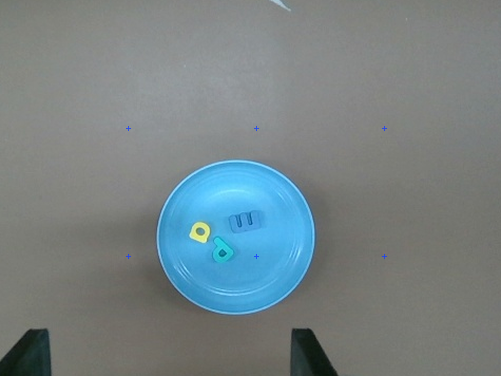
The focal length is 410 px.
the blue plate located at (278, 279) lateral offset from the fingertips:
right by 11.5 cm
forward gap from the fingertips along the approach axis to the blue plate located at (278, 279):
35.4 cm
